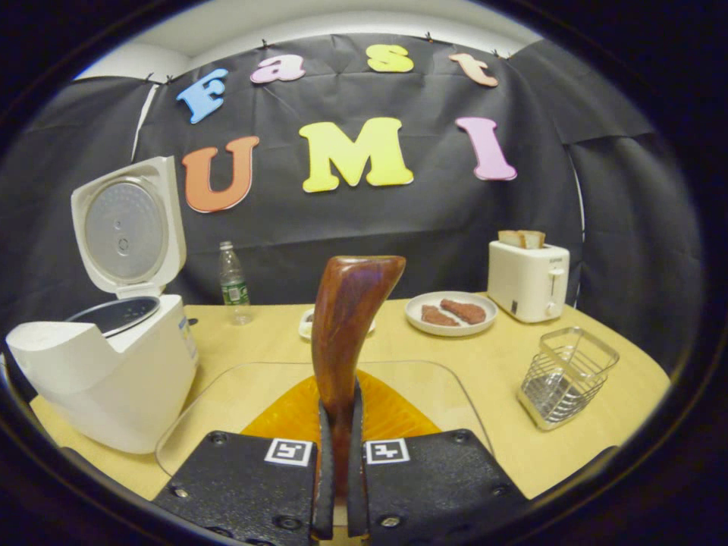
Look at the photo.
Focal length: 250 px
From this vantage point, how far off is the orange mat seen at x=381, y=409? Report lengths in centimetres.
Maybe 8.9 centimetres.
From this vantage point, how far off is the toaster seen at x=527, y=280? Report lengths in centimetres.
Maybe 40.7 centimetres.
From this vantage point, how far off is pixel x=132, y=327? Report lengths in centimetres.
Maybe 15.3 centimetres.
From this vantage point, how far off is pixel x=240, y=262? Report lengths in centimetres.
Maybe 71.7 centimetres.
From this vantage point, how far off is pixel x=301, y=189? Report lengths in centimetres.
Maybe 70.6 centimetres.
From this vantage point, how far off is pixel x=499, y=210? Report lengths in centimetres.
Maybe 70.6 centimetres.
